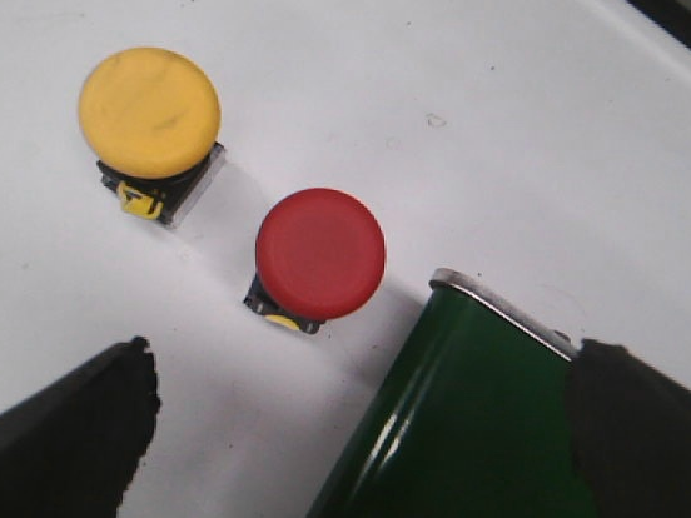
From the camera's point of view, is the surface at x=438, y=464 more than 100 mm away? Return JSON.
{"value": true}
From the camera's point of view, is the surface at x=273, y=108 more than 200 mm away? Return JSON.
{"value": true}
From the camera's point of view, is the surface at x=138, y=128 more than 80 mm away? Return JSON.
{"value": true}
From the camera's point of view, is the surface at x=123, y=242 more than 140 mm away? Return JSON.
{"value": true}
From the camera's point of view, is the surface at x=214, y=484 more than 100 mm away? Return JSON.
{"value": true}
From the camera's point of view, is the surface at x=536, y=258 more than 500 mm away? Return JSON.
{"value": false}
